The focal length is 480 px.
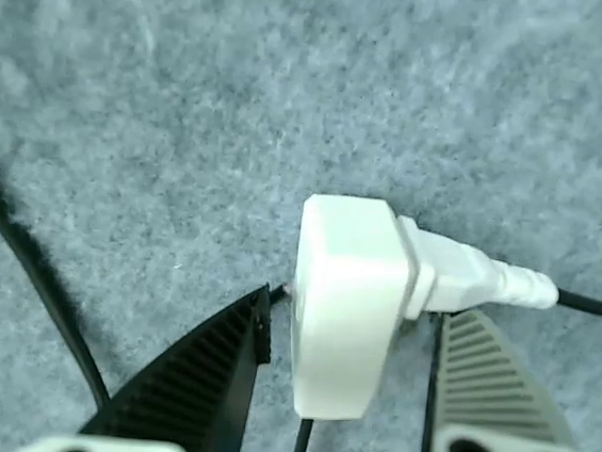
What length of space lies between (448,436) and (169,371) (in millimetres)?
53

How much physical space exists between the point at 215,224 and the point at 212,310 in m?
0.027

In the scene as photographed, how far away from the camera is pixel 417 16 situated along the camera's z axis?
0.097m

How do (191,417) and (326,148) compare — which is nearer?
(191,417)

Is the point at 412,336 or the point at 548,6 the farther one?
the point at 412,336

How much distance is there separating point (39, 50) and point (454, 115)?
0.284 ft

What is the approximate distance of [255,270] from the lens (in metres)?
0.124

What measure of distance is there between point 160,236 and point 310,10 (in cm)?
6.2

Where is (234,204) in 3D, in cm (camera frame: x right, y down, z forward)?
(-1.6, -0.5, 11.5)

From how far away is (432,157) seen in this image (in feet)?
0.366

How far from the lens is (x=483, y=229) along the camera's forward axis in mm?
122

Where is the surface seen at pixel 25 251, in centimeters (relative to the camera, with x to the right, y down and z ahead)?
(-6.6, 0.6, 11.5)

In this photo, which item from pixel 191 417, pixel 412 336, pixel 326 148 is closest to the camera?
pixel 191 417

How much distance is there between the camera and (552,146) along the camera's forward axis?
0.112m

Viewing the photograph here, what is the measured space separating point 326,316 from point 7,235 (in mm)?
76

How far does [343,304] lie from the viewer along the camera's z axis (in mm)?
96

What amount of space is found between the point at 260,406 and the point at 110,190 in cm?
8.1

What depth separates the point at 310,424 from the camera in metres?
0.149

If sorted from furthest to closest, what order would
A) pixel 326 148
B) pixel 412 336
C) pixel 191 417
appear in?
pixel 412 336 > pixel 326 148 > pixel 191 417

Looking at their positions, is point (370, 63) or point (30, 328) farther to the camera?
point (30, 328)

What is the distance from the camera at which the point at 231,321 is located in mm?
114

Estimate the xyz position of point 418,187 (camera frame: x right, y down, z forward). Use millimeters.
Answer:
(28, -9, 115)

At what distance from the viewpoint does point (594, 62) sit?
103 mm
